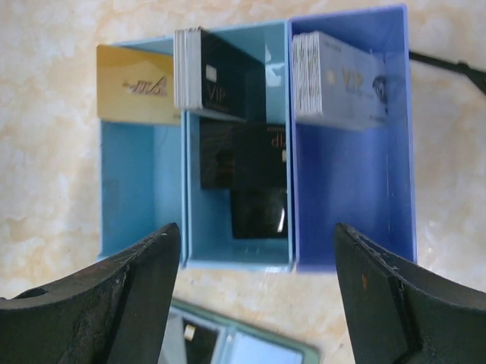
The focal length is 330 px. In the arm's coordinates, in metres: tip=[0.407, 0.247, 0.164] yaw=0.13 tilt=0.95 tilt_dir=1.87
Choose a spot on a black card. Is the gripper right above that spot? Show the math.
Black card: pixel (232, 73)
Where the gripper would land: (295, 217)
Gap right in the picture ≈ -0.041 m
Gap up in the picture ≈ 0.109 m
Picture right, in the arm's axes = (cos(yaw), sin(yaw)) = (cos(0.13), sin(0.13)) = (0.992, 0.130)
Picture up, in the arm's axes = (-sin(yaw), cos(yaw)) = (-0.130, 0.992)
Move = gap right · picture right + gap up · picture up = -0.041 · (0.992, 0.130) + 0.109 · (-0.130, 0.992) = (-0.055, 0.103) m
Goal = tip + move = (0.407, 0.247) + (-0.055, 0.103) = (0.352, 0.350) m
Distance to move = √((-0.055)² + 0.103²) = 0.117 m
Lined up (within 0.02 m)? 0.117 ≥ 0.02, so no
